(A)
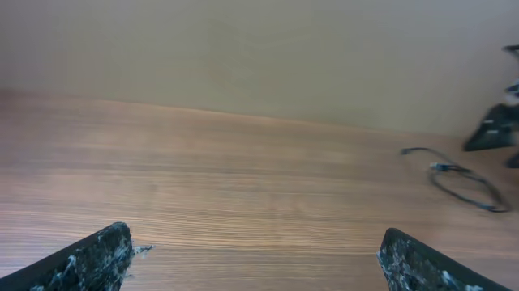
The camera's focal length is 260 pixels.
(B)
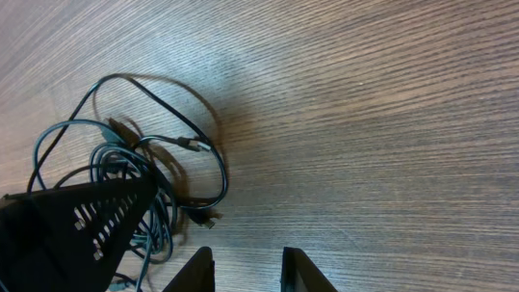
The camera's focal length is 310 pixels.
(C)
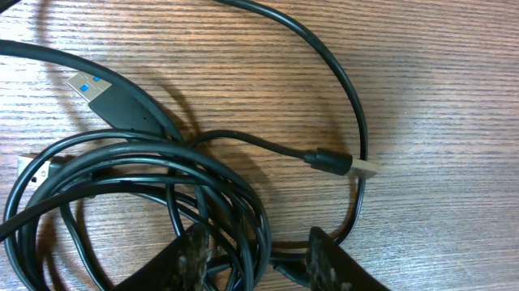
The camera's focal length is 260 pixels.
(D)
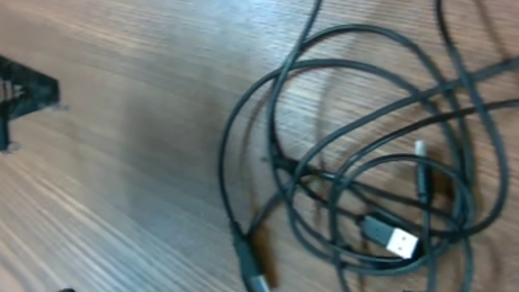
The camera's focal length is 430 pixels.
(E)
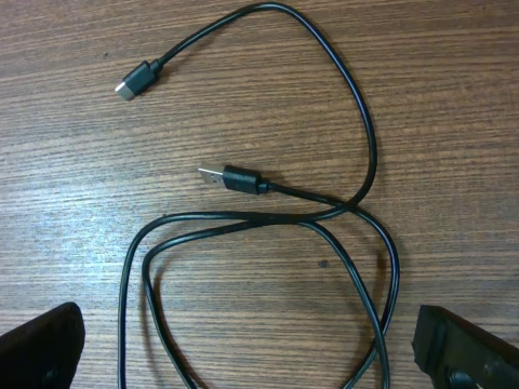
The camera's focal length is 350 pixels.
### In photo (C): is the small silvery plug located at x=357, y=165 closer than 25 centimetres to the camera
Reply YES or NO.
YES

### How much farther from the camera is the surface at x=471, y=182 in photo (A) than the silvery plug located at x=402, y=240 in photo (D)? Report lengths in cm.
28.3 centimetres

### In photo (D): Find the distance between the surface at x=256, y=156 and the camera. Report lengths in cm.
27.7 centimetres

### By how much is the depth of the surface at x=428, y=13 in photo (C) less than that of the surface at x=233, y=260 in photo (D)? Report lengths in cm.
15.5 centimetres

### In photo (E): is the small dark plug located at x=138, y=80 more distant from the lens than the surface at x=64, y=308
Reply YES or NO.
YES

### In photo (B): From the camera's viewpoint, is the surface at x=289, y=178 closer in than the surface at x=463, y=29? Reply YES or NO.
NO

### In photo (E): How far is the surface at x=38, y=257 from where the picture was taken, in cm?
18.8 centimetres

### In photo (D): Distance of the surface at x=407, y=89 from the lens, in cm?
23.3 centimetres

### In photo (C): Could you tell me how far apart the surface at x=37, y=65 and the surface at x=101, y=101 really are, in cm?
3.0 centimetres

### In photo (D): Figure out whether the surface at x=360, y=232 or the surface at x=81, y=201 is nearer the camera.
the surface at x=360, y=232

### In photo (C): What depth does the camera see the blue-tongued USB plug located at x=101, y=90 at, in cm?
10.6 centimetres

